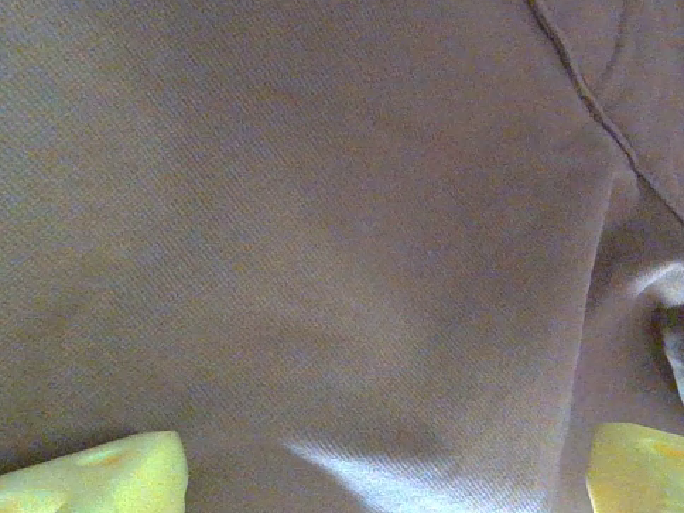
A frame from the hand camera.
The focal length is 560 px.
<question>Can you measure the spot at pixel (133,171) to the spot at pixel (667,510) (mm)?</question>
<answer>It comes to 92 mm.</answer>
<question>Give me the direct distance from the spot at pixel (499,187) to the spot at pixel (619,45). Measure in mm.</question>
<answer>My estimate is 56 mm.</answer>
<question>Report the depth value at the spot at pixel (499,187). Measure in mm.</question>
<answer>Its depth is about 133 mm.</answer>
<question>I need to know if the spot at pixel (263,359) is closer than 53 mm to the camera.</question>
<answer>Nope</answer>
